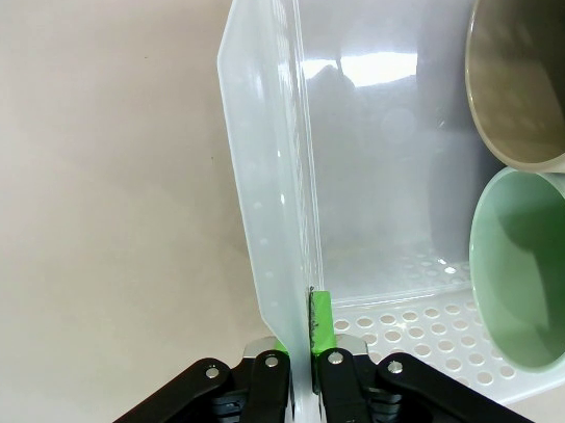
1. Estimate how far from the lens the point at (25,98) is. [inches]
6.0 in
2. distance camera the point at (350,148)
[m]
0.173 m
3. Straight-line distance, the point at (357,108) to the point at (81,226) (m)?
0.150 m
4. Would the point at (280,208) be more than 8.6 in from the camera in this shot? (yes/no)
no
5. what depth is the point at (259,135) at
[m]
0.080 m
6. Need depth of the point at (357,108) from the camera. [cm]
16.5 cm
